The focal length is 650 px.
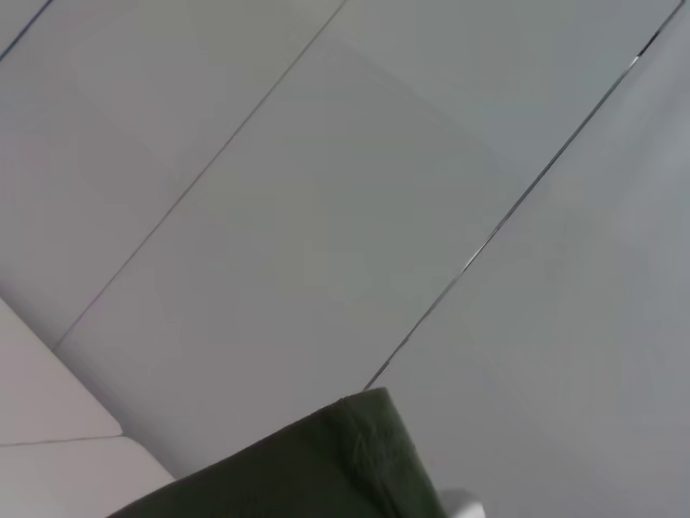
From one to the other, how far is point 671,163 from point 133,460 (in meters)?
0.792

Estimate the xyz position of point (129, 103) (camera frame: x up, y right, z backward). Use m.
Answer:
(0.251, -0.325, -1.033)

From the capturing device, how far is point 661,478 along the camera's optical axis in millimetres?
811

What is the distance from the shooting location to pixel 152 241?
99.0 centimetres

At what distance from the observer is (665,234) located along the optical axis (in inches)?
33.66

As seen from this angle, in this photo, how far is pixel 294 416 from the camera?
902 millimetres

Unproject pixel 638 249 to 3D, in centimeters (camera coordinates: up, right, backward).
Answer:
(1.8, 38.9, -85.8)

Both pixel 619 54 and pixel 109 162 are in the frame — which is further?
pixel 109 162

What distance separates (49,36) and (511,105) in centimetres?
73.8

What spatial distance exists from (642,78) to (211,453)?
0.778m

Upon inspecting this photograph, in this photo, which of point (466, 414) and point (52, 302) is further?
point (52, 302)

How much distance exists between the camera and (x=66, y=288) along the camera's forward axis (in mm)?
1001

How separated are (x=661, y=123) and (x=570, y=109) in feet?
0.380

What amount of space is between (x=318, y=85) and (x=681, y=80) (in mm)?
498

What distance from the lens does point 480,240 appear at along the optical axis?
0.899m

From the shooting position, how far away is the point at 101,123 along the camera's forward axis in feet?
3.397

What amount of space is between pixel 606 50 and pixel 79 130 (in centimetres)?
78.9

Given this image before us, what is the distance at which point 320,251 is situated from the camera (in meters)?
0.939

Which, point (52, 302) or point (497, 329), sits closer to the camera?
point (497, 329)

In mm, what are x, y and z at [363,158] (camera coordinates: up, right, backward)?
(154, 38, -953)

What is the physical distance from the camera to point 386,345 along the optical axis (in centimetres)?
89.8
